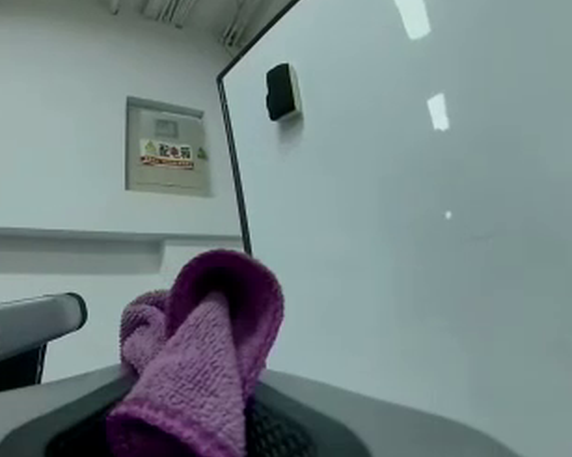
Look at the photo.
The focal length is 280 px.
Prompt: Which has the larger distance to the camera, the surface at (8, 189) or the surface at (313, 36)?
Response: The surface at (8, 189)

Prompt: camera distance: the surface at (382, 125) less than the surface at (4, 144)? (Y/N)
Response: Y

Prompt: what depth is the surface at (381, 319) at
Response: 40.5 cm

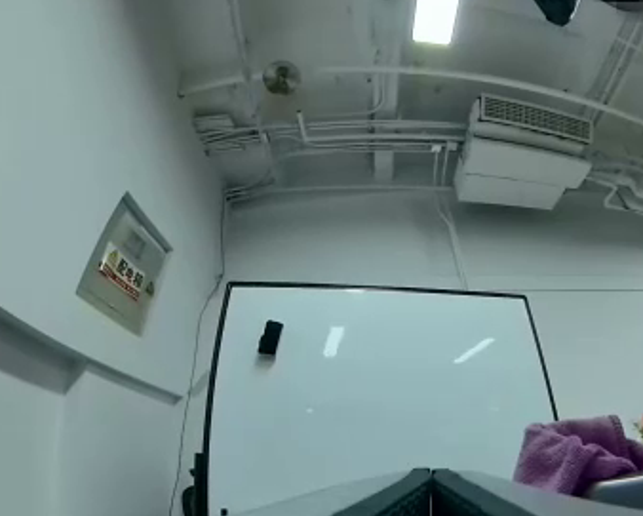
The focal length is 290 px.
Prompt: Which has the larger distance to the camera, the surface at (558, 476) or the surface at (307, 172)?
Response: The surface at (307, 172)

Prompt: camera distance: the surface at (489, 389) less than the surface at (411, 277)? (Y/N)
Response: Y

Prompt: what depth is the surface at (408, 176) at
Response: 238.5 cm

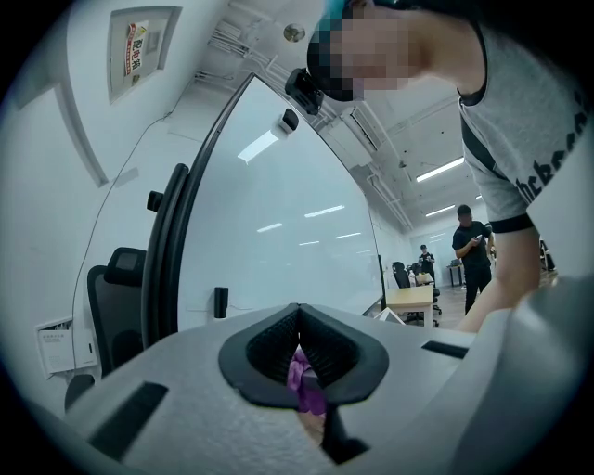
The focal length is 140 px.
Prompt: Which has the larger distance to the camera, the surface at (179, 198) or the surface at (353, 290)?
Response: The surface at (353, 290)

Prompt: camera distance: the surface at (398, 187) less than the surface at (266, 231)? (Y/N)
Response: N

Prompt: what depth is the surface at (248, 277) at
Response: 20.9 cm

